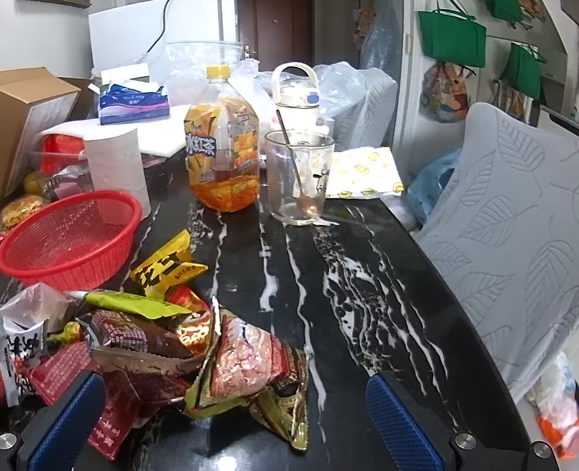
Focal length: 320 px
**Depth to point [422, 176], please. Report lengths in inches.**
62.6 inches.

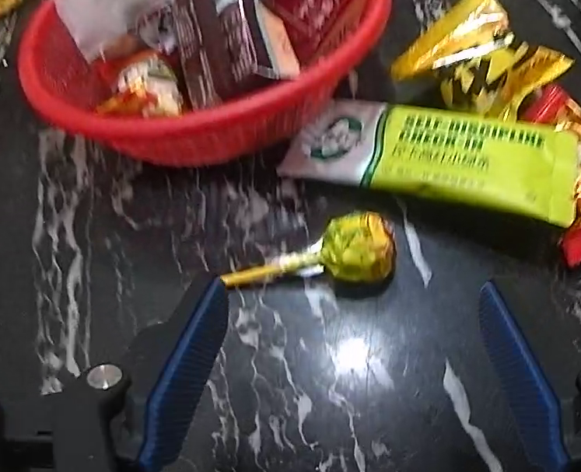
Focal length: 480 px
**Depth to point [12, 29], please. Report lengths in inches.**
11.8 inches.

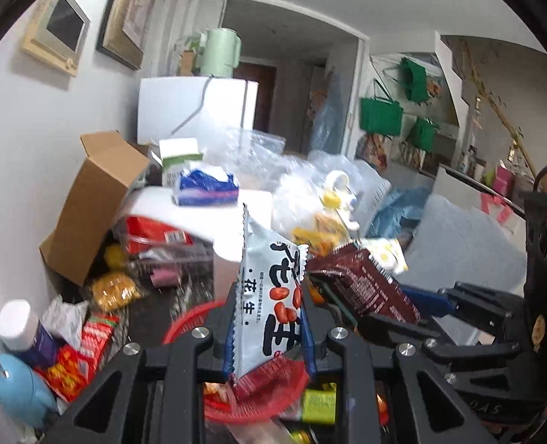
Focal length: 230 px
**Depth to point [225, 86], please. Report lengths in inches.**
31.9 inches.

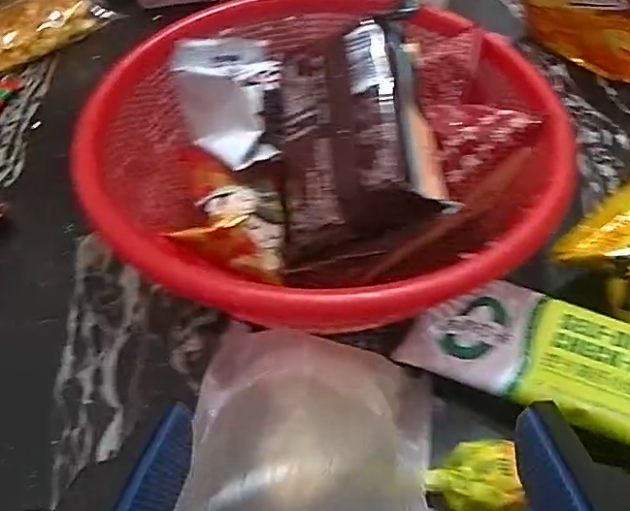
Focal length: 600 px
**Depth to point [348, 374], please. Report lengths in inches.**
7.6 inches.

